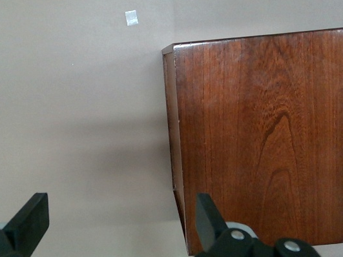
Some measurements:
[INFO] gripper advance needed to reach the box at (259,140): 21.0 cm
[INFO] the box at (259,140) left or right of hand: right
